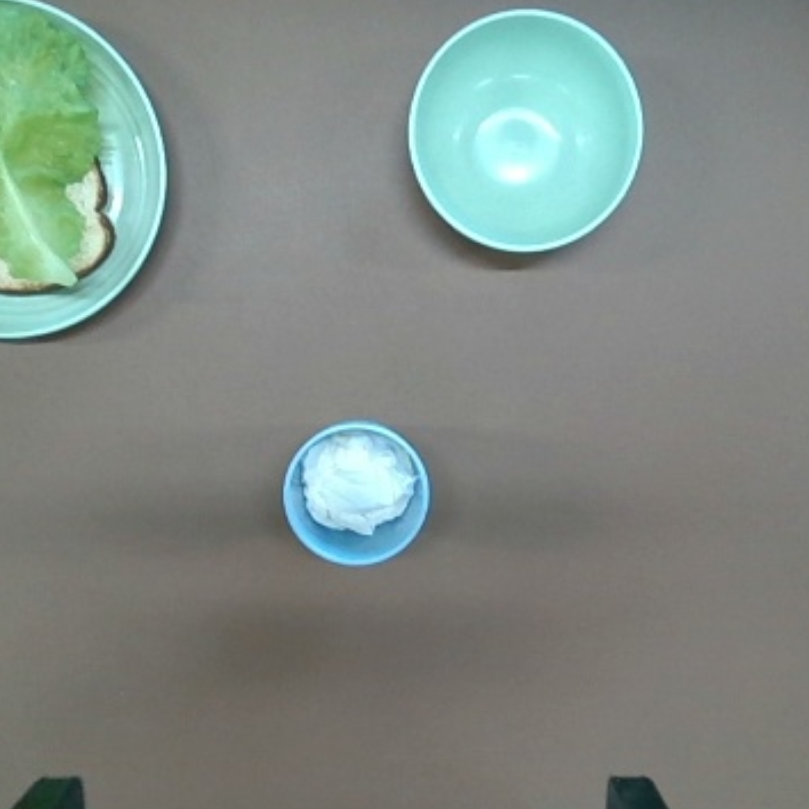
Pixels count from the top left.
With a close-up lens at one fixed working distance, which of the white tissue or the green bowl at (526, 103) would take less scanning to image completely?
the white tissue
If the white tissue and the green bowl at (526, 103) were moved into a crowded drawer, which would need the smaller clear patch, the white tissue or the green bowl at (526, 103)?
the white tissue
